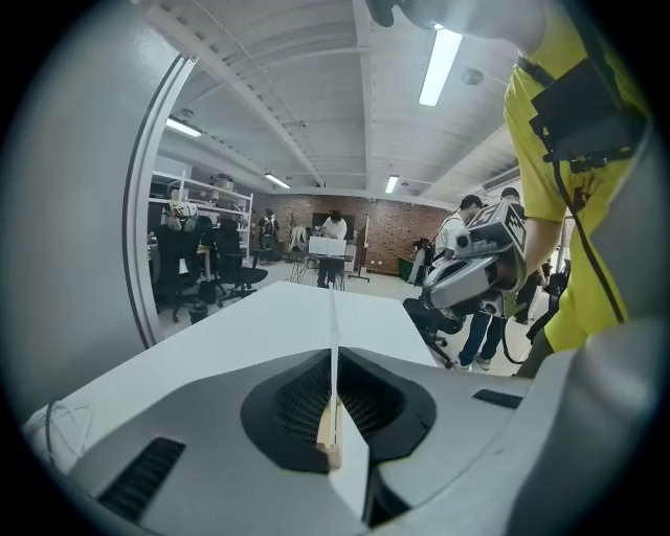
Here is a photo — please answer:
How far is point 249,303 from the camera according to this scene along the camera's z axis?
1.677 ft

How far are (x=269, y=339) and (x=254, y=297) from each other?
9.94 inches

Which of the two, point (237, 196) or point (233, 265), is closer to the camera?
point (233, 265)

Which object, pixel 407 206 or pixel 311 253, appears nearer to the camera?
pixel 311 253

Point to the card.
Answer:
(335,318)

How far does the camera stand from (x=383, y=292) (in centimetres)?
332.6

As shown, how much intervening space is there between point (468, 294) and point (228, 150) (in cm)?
438.3

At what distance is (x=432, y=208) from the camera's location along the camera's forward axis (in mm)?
4542

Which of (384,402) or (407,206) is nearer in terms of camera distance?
(384,402)

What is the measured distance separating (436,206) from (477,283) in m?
5.770

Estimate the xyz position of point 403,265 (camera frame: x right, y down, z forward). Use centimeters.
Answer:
(211.8, -10.2, 462.3)

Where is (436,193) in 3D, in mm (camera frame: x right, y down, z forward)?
(3087, -2297, 4076)

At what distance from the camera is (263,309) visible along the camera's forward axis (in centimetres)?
49.3

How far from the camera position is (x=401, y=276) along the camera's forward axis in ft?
15.613

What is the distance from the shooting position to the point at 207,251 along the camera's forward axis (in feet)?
5.893

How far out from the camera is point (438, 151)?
2.256 metres

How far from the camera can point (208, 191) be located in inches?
100.71

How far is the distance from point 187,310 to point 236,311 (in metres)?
1.802
